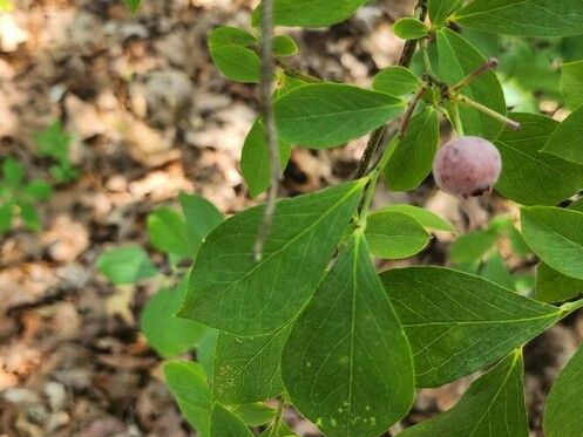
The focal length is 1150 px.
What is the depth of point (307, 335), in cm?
21.4
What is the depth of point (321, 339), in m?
0.213
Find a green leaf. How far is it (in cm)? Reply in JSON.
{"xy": [350, 355], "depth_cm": 21.1}
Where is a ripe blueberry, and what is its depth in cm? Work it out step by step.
Pixel: (467, 166)
Edge pixels: (433, 173), (500, 159)
Size in pixels = √((500 − 433)² + (173 − 159)²) = 68 px
Real size ≈ 1.3 cm
Depth = focal length × real size / size in pixels = 1150 × 1.3 / 68 = 22.0 cm
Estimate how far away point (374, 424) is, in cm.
21.1
